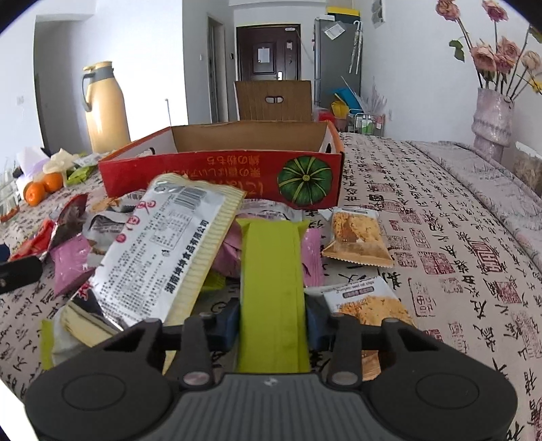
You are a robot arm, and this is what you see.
From the lens, the point at (231, 192) is about 214 millimeters away.
Seen from the camera, the point at (414, 349) lies at a depth of 70 millimeters.
The point at (158, 88) appears at a camera distance of 2239 millimeters.
The z-distance from the camera to the point at (403, 114) is 1345 millimeters.
From where the picture was taken, the point at (203, 332) is about 80 millimeters away.
